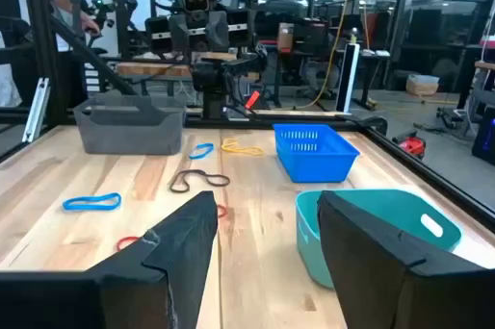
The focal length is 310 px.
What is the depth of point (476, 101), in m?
3.48
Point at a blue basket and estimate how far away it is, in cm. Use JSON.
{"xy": [317, 156], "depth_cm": 47.9}
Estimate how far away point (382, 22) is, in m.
4.08
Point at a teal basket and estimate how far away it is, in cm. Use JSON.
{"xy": [396, 205], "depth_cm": 37.5}
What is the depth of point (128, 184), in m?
0.48
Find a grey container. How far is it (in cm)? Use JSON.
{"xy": [131, 125], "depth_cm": 55.6}
